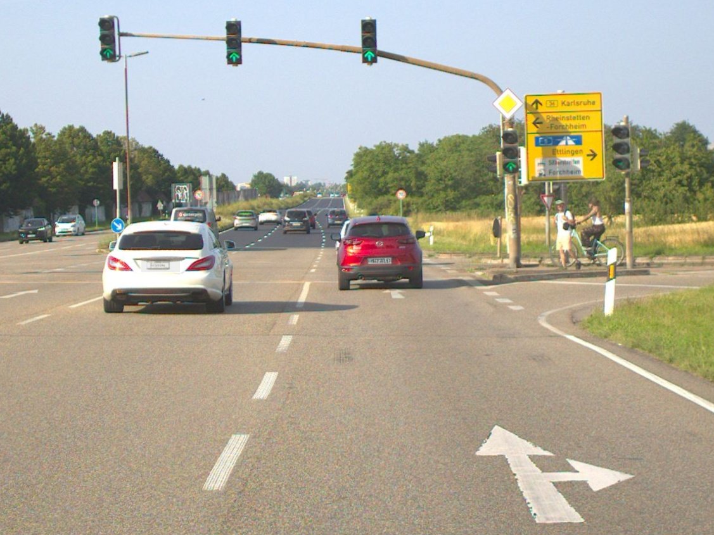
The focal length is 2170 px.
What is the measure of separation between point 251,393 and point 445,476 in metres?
5.91

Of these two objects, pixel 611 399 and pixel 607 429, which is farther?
pixel 611 399

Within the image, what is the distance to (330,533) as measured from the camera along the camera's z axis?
1030 cm

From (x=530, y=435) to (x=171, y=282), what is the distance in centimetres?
1780

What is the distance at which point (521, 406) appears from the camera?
1689 centimetres

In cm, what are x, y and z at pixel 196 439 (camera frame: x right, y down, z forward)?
(-106, 113, 1434)

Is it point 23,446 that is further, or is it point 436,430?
point 436,430

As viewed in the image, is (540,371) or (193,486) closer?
(193,486)

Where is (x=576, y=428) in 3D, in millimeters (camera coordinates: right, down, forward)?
(1519, 1109, 15088)

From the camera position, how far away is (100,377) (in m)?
19.5

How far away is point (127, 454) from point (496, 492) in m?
2.80

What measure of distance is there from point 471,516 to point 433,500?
2.25 feet

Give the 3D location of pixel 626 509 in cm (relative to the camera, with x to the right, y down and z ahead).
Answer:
(137, 122, 1109)

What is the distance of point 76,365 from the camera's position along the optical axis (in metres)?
21.3

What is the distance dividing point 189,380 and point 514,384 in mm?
2907

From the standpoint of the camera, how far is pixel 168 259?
32.1 m

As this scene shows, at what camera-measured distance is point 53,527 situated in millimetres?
10500

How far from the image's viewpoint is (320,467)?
1282cm

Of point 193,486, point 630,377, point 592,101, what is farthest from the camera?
point 592,101

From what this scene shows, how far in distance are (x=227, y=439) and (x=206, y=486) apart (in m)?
2.53

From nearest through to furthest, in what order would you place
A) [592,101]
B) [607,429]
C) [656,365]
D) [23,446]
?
[23,446]
[607,429]
[656,365]
[592,101]

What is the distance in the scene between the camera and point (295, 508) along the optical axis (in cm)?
1110

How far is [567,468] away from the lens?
12.7 meters
